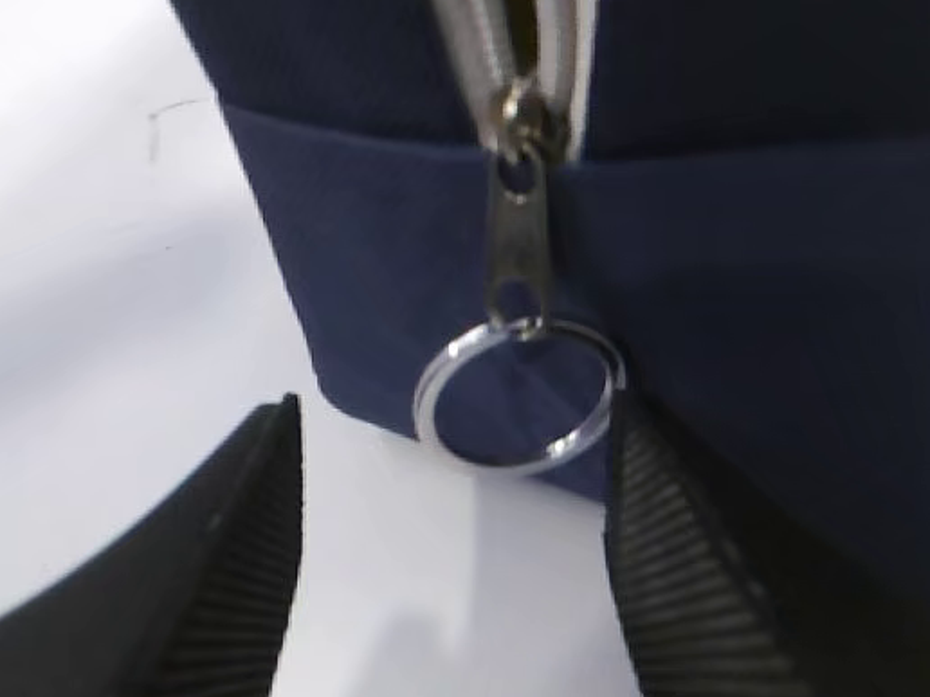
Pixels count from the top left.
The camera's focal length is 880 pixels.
1. Please report the left/right offset of the zipper slider at column 532, row 141 from the gripper. Answer in a sentence.
It comes to 0.4 inches right.
2. For this image, determine the depth of the zipper slider at column 532, row 141. Answer in a sentence.
It's roughly 4.2 inches from the lens.
